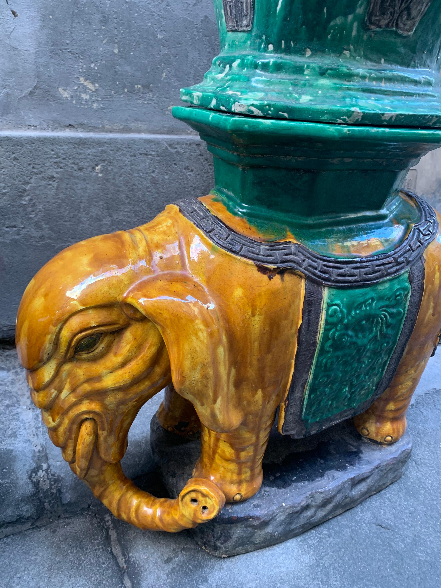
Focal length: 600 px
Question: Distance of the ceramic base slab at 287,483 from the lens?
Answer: Roughly 754 millimeters.

